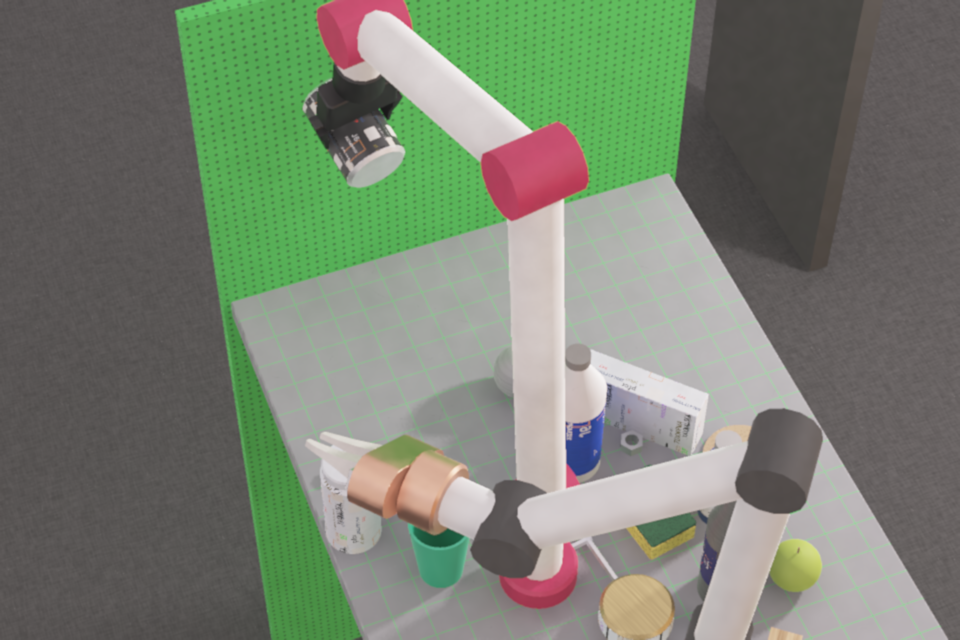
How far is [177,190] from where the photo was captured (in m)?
4.022

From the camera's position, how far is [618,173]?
108.13 inches

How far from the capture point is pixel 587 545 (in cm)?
242.2

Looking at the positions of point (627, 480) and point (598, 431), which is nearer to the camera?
point (627, 480)

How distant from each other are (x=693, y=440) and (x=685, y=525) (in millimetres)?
121

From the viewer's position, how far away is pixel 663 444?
2510 mm

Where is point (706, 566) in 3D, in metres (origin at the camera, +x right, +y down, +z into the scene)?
(0.254, 0.276, 2.327)

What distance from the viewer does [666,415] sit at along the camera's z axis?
2.463 m

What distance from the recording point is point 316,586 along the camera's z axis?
3.249 meters

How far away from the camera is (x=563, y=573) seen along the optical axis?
7.750ft

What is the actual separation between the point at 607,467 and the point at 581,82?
0.481 metres

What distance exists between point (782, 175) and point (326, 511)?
1757 mm

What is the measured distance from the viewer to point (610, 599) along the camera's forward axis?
234.1cm

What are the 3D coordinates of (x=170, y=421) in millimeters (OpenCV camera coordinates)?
(-549, 180, 3685)

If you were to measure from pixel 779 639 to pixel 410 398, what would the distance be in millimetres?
550

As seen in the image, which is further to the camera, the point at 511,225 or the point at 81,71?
the point at 81,71

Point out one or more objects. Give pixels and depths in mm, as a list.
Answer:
- hex key [596, 555]: 2411 mm
- nut [631, 437]: 2513 mm

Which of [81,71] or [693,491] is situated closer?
[693,491]
